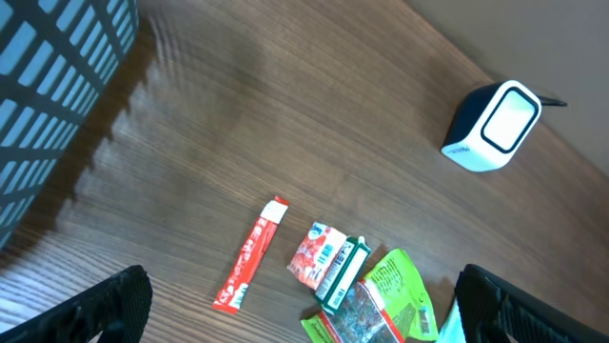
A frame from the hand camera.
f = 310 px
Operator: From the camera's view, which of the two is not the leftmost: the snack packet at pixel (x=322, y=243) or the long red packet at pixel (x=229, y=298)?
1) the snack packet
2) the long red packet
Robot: 1)
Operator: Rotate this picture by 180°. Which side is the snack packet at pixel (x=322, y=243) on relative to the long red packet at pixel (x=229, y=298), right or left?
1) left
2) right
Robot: 1)
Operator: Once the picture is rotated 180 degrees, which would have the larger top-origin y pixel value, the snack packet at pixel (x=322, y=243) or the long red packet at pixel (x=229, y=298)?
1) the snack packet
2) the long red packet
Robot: 1)
